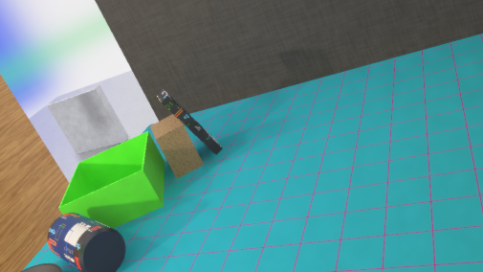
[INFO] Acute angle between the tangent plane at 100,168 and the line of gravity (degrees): 0
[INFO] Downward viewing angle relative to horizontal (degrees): 23
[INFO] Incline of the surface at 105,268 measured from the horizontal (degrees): 89
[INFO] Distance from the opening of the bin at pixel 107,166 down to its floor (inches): 2.6
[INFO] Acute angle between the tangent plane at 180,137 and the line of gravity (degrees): 0
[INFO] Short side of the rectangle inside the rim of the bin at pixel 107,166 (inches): 5.4
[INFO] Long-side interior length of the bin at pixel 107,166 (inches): 6.1
